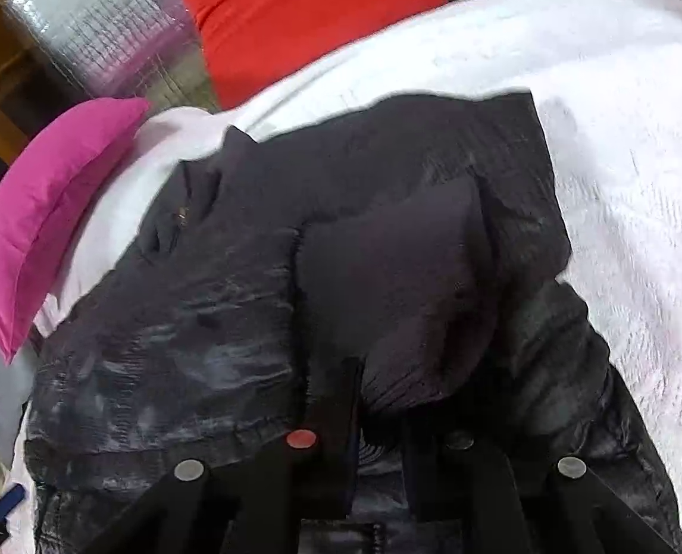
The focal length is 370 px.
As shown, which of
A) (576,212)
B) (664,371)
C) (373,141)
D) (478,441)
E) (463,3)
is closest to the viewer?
(478,441)

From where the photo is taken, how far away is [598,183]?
148 millimetres

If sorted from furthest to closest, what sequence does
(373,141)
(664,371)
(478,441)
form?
(373,141) → (664,371) → (478,441)

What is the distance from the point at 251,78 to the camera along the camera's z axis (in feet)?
1.570

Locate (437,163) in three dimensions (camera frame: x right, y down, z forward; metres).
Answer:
(0.045, -0.054, 0.164)

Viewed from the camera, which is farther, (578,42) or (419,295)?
(578,42)

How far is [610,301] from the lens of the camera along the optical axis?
12.4cm

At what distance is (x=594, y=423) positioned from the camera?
93 mm

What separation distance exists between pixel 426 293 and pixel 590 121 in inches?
6.28

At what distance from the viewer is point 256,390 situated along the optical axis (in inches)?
5.77

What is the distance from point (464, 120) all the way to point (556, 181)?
0.059m

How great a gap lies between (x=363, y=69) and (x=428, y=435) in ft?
1.157

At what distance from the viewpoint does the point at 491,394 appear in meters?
0.102

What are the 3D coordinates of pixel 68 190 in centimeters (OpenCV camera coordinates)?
(-33.2, -10.2, 34.2)

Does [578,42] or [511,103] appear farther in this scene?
[578,42]

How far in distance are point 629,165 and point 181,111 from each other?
21.65 inches

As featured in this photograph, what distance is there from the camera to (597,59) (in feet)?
0.600

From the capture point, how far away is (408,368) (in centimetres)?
9.9

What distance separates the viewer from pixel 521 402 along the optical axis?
98 millimetres

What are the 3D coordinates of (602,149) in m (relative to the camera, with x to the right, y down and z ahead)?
(0.142, -0.071, 0.154)

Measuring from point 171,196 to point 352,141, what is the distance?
0.238m

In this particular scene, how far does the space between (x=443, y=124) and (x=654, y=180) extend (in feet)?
0.391

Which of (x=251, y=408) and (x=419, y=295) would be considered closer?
(x=419, y=295)
